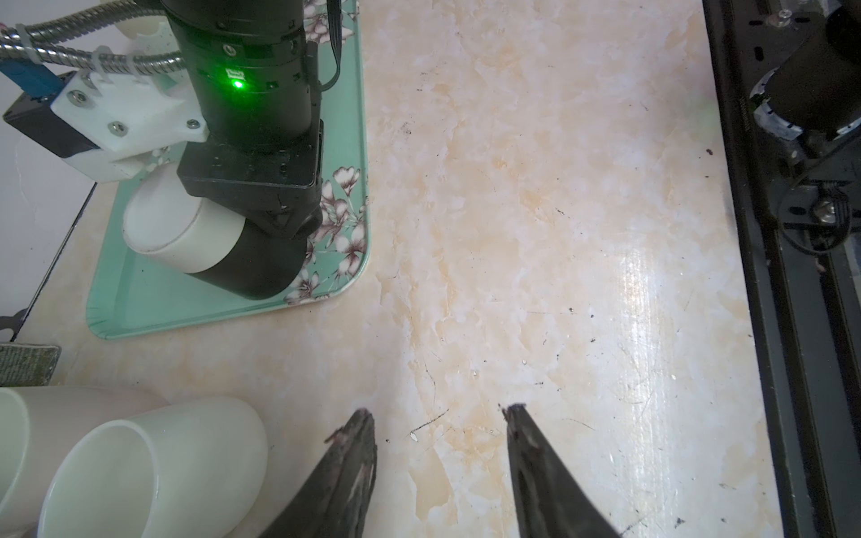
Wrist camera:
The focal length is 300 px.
**Suppose the planner flips the frame vertically. Which side, right or left, holds the green tray located at (139,303)?**
Left

**Turned upside down by a half turn, would the image show the mug in its left half?**
No

